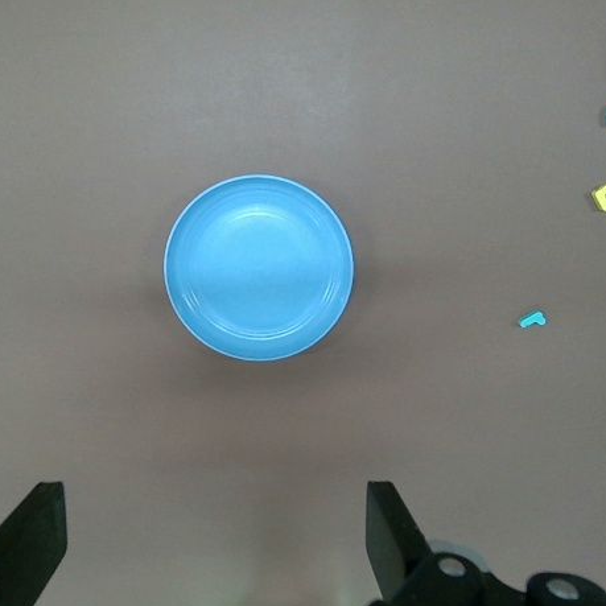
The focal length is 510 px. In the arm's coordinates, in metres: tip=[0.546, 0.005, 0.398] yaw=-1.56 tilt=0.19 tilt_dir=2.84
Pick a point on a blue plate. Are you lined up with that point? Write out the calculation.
Blue plate: pixel (259, 260)
Spot straight below the gripper: (261, 258)
Offset right in the image ~ -0.002 m
Offset up in the image ~ -0.003 m
Image right, in the arm's axes = (cos(yaw), sin(yaw)) = (cos(-1.56), sin(-1.56)) = (0.011, -1.000)
Image up, in the arm's axes = (-sin(yaw), cos(yaw)) = (1.000, 0.011)
Move = offset right * image right + offset up * image up = -0.002 * (0.011, -1.000) + (-0.003) * (1.000, 0.011) = (-0.003, 0.002) m
Goal = tip + move = (0.546, 0.005) + (-0.003, 0.002) = (0.543, 0.007) m
Distance to move = sqrt((-0.003)**2 + 0.002**2) = 0.004 m
Lined up (within 0.02 m)? 0.004 < 0.02, so yes
